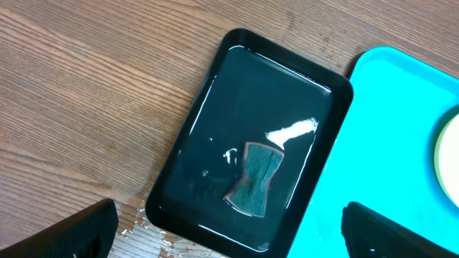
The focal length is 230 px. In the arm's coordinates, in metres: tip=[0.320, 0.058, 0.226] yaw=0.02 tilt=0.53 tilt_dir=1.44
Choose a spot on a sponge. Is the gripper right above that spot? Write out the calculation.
Sponge: at (254, 175)
Spot straight below the gripper: (214, 165)
Gap right in the picture ≈ 0.052 m
Gap up in the picture ≈ -0.012 m
Picture right, in the arm's axes = (cos(yaw), sin(yaw)) = (cos(0.02), sin(0.02)) = (1.000, 0.020)
Picture up, in the arm's axes = (-sin(yaw), cos(yaw)) = (-0.020, 1.000)
Move = gap right × picture right + gap up × picture up = 0.052 × (1.000, 0.020) + (-0.012) × (-0.020, 1.000) = (0.052, -0.011) m
Goal = tip + move = (0.320, 0.058) + (0.052, -0.011) = (0.372, 0.047) m
Length of the move = √(0.052² + (-0.011)²) = 0.053 m
Lined up (within 0.02 m)? 0.053 ≥ 0.02, so no
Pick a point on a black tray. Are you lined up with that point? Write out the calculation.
Black tray: at (229, 238)
Spot straight below the gripper: (214, 165)
Gap right in the picture ≈ 0.022 m
Gap up in the picture ≈ -0.100 m
Picture right, in the arm's axes = (cos(yaw), sin(yaw)) = (cos(0.02), sin(0.02)) = (1.000, 0.020)
Picture up, in the arm's axes = (-sin(yaw), cos(yaw)) = (-0.020, 1.000)
Move = gap right × picture right + gap up × picture up = 0.022 × (1.000, 0.020) + (-0.100) × (-0.020, 1.000) = (0.024, -0.100) m
Goal = tip + move = (0.320, 0.058) + (0.024, -0.100) = (0.344, -0.042) m
Length of the move = √(0.024² + (-0.100)²) = 0.103 m
Lined up (within 0.02 m)? 0.103 ≥ 0.02, so no
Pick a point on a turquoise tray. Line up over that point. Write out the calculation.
Turquoise tray: at (386, 143)
Spot straight below the gripper: (214, 165)
Gap right in the picture ≈ 0.255 m
Gap up in the picture ≈ 0.032 m
Picture right, in the arm's axes = (cos(yaw), sin(yaw)) = (cos(0.02), sin(0.02)) = (1.000, 0.020)
Picture up, in the arm's axes = (-sin(yaw), cos(yaw)) = (-0.020, 1.000)
Move = gap right × picture right + gap up × picture up = 0.255 × (1.000, 0.020) + 0.032 × (-0.020, 1.000) = (0.254, 0.037) m
Goal = tip + move = (0.320, 0.058) + (0.254, 0.037) = (0.574, 0.095) m
Length of the move = √(0.254² + 0.037²) = 0.257 m
Lined up before moving (within 0.02 m)? 0.257 ≥ 0.02, so no
